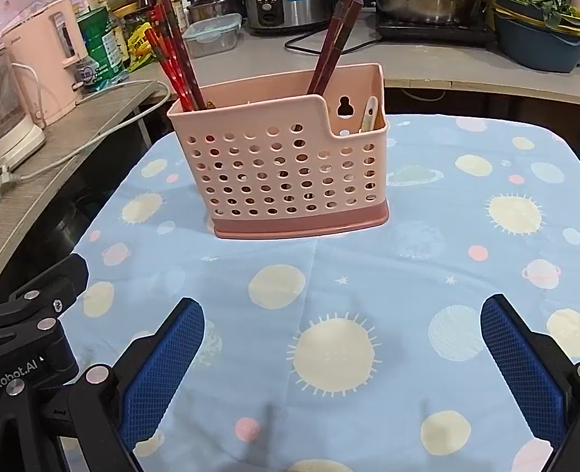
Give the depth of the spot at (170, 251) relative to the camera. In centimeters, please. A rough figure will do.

approx. 37 cm

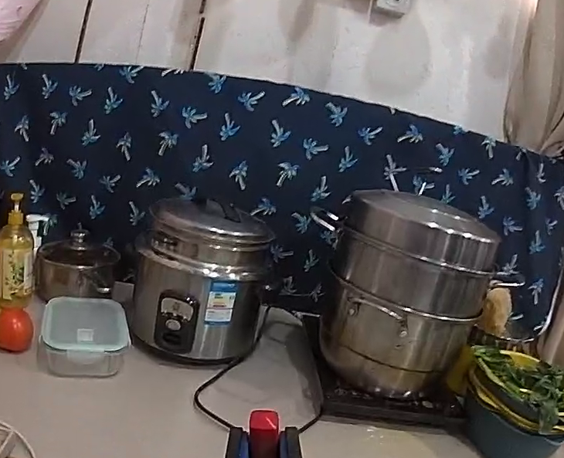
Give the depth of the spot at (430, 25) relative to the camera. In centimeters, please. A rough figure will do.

approx. 111 cm

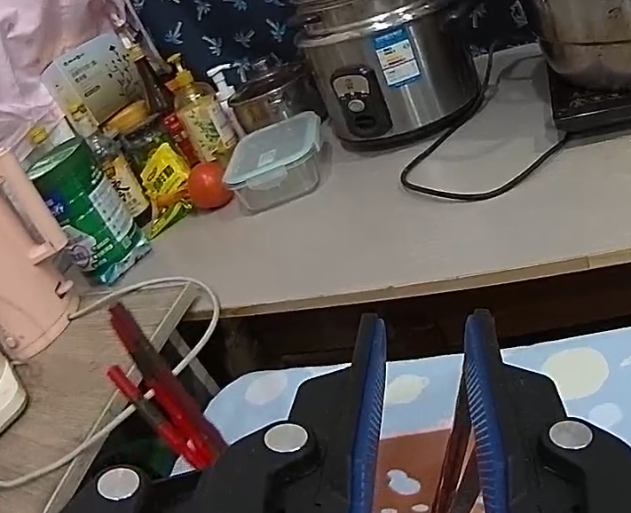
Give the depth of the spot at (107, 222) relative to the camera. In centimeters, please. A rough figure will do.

approx. 81 cm

